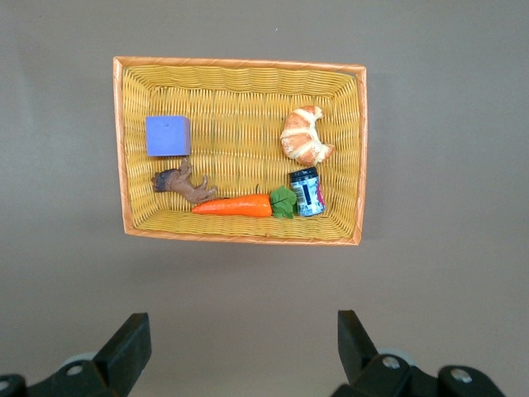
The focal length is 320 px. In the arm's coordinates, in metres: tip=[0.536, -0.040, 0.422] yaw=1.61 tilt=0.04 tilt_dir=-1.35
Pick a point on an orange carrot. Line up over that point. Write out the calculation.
Orange carrot: at (254, 206)
Going straight down, the gripper lands at: (267, 207)
Gap right in the picture ≈ -0.022 m
Gap up in the picture ≈ 0.002 m
Picture right, in the arm's axes = (cos(yaw), sin(yaw)) = (cos(1.61), sin(1.61)) = (-0.039, 0.999)
Picture up, in the arm's axes = (-sin(yaw), cos(yaw)) = (-0.999, -0.039)
Move = gap right * picture right + gap up * picture up = -0.022 * (-0.039, 0.999) + 0.002 * (-0.999, -0.039) = (-0.001, -0.022) m
New position = tip + move = (0.536, -0.040) + (-0.001, -0.022) = (0.535, -0.062) m
Length of the move = sqrt((-0.001)^2 + (-0.022)^2) = 0.022 m
Already lined up (within 0.02 m)? 0.022 >= 0.02, so no
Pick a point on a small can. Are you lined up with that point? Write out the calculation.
Small can: at (303, 181)
Going straight down, the gripper lands at: (267, 207)
Gap right in the picture ≈ 0.061 m
Gap up in the picture ≈ 0.044 m
Picture right, in the arm's axes = (cos(yaw), sin(yaw)) = (cos(1.61), sin(1.61)) = (-0.039, 0.999)
Picture up, in the arm's axes = (-sin(yaw), cos(yaw)) = (-0.999, -0.039)
Move = gap right * picture right + gap up * picture up = 0.061 * (-0.039, 0.999) + 0.044 * (-0.999, -0.039) = (-0.046, 0.059) m
New position = tip + move = (0.536, -0.040) + (-0.046, 0.059) = (0.490, 0.019) m
Length of the move = sqrt((-0.046)^2 + 0.059^2) = 0.075 m
Lined up (within 0.02 m)? 0.075 >= 0.02, so no
